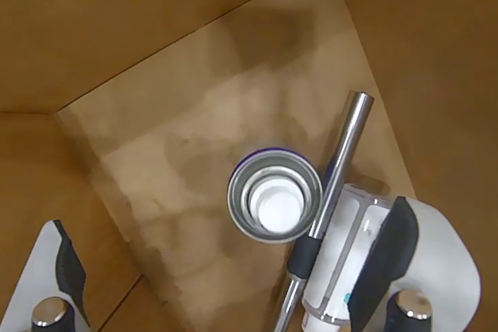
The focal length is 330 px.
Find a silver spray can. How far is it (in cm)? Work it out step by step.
Pixel: (273, 188)
Opposite edges: (227, 195), (321, 195)
Span in pixels = 321 - 227 = 94 px
Actual span: about 4.4 cm
Depth = focal length * actual span / span in pixels = 330 * 4.4 / 94 = 15.4 cm
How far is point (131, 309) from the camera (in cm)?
23.4
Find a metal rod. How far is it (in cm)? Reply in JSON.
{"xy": [360, 102], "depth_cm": 21.4}
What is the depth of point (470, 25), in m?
0.111
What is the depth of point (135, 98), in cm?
23.6
